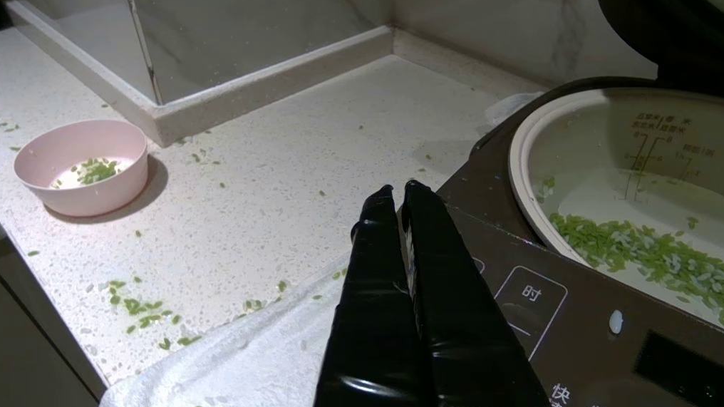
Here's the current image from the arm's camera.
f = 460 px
To pick up the pale pink bowl @ x=93, y=138, how wide is it across, in cm? No need to be exact. Return JSON.
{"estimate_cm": 12}

Find the depth of the rice cooker @ x=635, y=197. Give it in cm. No need to be exact. Return JSON.
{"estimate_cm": 36}

Tell me the distance from the camera to the pale pink bowl @ x=93, y=138. Give it in cm. No need to be exact. Return JSON.
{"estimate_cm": 49}

Can you measure the towel @ x=236, y=383 to the pale pink bowl @ x=93, y=138, in cm? No need to be exact. Return JSON.
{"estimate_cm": 33}

I'd like the distance from the camera to the towel @ x=236, y=383. Give it in cm. No need to be exact. Return JSON.
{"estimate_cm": 32}

